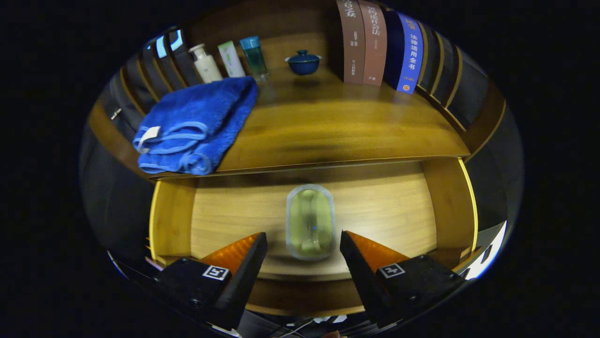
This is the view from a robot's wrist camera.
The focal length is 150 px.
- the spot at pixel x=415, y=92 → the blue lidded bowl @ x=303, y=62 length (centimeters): 23.7
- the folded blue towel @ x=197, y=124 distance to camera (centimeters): 12.2
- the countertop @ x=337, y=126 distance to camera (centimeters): 17.0
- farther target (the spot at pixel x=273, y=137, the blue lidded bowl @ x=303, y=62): blue lidded bowl @ x=303, y=62
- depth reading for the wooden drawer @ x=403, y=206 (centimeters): 21.3
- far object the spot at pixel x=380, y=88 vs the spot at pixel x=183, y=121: spot at pixel x=380, y=88
